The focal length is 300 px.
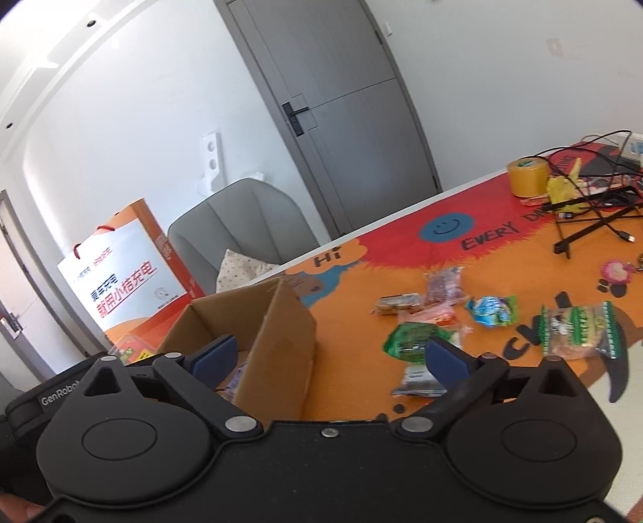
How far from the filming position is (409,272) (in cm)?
40.7

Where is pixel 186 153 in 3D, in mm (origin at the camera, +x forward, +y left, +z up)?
(1727, 950, 736)

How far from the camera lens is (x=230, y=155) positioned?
1.779 metres

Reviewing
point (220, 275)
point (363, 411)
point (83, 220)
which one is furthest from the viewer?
point (83, 220)

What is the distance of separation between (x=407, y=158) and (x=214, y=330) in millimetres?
1849

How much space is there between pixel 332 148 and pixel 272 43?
81.6 cm

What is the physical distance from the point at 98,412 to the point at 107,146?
7.763ft

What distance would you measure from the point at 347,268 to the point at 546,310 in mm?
320

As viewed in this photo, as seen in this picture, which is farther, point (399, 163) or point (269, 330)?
point (399, 163)

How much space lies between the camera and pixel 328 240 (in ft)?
6.952

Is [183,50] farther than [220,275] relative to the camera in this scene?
Yes

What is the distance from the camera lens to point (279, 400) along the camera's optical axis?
233mm

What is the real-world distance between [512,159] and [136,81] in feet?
7.428

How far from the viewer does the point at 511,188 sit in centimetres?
45.1

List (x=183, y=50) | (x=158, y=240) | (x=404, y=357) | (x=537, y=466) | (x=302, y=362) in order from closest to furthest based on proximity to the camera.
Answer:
(x=537, y=466) → (x=404, y=357) → (x=302, y=362) → (x=158, y=240) → (x=183, y=50)

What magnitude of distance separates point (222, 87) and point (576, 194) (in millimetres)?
1919

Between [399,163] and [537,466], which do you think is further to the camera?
[399,163]

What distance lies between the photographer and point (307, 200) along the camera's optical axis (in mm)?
1972

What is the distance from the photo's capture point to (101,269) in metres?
0.414

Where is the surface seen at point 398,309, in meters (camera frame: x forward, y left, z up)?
(0.339, -0.079, -0.051)

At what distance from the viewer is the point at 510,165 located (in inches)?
17.42

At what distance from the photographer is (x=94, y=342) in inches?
84.16

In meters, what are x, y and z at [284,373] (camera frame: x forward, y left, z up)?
(0.255, 0.041, -0.097)
